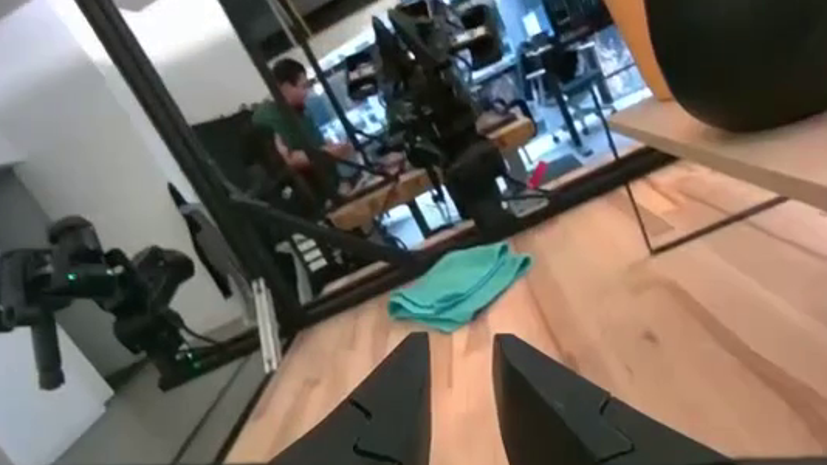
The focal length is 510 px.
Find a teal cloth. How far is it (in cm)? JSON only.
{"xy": [460, 282], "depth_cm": 64.3}
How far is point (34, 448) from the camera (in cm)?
304.2
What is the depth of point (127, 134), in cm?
358.0
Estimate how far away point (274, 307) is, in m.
0.809
